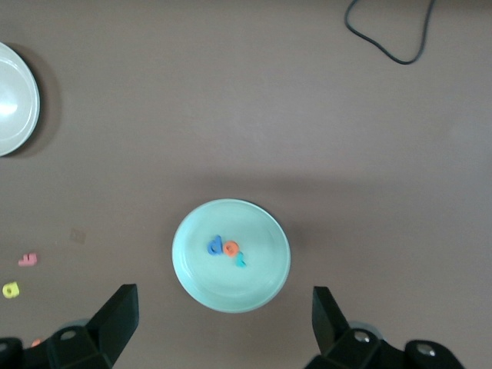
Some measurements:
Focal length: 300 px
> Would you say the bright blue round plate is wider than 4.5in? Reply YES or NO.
YES
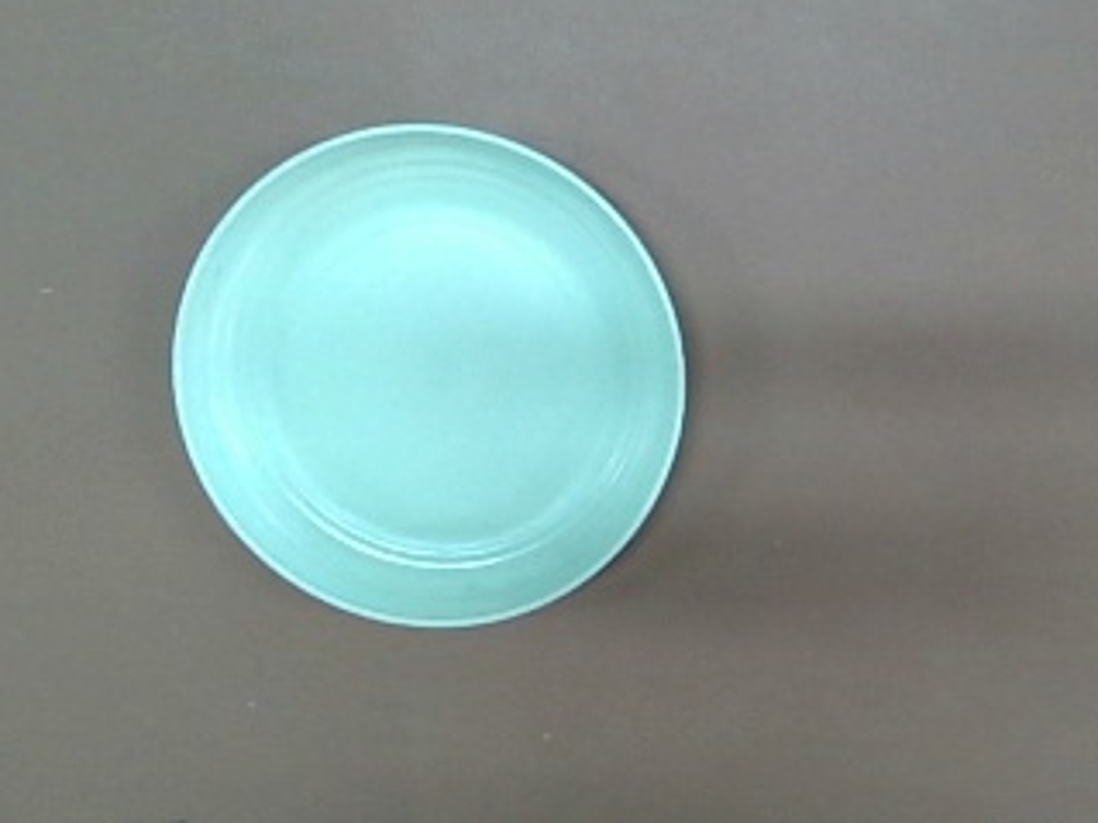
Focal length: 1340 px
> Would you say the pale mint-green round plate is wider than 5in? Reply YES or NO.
YES
